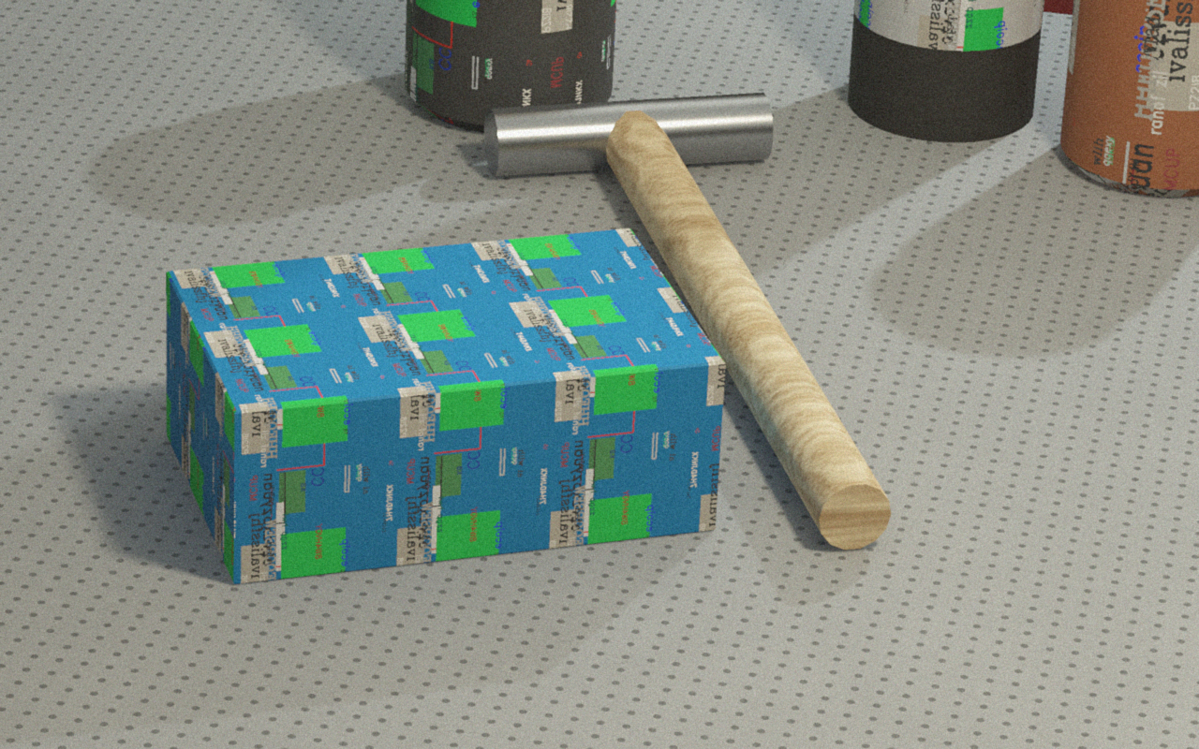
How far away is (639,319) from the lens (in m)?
1.475

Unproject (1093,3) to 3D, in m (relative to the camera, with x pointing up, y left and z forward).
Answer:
(0.144, -0.191, 1.711)

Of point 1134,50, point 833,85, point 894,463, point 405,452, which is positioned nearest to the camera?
point 405,452

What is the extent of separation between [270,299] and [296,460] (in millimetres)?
79

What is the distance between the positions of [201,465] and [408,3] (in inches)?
13.78

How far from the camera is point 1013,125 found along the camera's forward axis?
5.841ft

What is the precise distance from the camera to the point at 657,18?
1.874 metres

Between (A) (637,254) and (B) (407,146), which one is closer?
(A) (637,254)

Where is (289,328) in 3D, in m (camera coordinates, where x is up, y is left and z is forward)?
(0.015, 0.102, 1.459)

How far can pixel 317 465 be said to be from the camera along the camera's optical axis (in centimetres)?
142.3

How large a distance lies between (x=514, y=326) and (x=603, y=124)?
0.870 ft

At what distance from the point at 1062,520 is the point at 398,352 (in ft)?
0.770

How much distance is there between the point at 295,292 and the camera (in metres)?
1.483

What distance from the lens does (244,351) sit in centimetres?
144.3

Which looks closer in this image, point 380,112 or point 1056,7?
point 380,112

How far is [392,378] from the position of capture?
4.691 ft

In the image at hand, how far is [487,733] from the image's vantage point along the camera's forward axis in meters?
1.361
